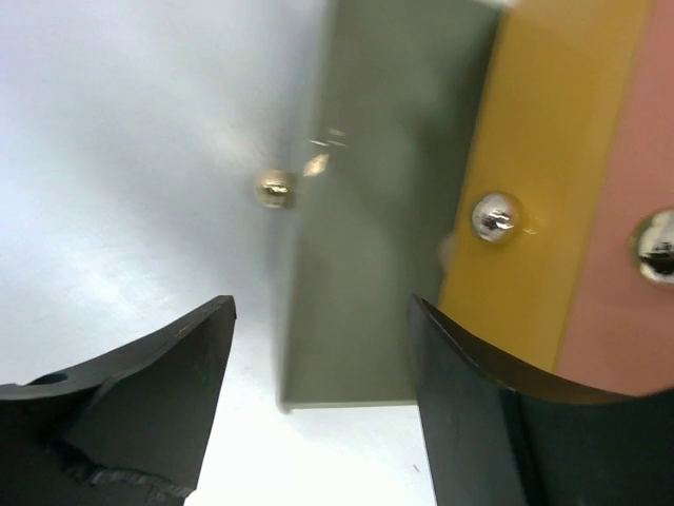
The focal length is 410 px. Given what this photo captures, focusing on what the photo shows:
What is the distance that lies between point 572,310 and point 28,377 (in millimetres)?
312

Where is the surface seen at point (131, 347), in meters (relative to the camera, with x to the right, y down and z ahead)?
(-0.048, 0.020, 0.095)

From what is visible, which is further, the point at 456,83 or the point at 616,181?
the point at 456,83

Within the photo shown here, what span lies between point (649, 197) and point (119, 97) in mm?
272

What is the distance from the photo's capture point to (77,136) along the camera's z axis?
0.248m

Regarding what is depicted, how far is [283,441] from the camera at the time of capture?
31.7 centimetres

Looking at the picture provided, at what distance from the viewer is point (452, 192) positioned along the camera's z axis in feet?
0.958

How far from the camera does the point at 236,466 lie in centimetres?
31.0

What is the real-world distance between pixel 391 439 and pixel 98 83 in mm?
331

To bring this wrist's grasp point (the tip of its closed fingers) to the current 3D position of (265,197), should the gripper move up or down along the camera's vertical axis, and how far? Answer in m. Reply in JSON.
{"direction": "up", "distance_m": 0.050}

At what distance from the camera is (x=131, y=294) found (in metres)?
0.271

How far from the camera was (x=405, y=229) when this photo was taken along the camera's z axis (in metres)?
0.296

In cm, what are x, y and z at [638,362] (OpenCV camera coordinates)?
(8.9, 3.0, 12.1)

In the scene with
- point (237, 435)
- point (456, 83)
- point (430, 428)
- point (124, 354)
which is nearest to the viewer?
point (124, 354)

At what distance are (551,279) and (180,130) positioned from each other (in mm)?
229

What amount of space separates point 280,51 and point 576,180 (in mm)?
204

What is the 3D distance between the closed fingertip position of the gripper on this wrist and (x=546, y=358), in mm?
85

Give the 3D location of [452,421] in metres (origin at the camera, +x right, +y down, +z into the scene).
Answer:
(0.026, 0.037, 0.093)

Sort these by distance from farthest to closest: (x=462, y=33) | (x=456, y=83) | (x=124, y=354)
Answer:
(x=456, y=83), (x=462, y=33), (x=124, y=354)

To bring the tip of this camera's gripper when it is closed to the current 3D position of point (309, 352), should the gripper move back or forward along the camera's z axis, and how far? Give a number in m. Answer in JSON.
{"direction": "forward", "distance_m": 0.063}

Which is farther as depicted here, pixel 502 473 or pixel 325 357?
pixel 325 357

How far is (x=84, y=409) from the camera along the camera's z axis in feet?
0.200

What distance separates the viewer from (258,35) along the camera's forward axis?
263 millimetres

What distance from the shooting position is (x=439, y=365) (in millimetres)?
103

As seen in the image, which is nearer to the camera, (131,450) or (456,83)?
(131,450)

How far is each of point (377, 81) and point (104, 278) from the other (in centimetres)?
21.1

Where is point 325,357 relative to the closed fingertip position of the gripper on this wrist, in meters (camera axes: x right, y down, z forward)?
(0.000, 0.036, 0.069)
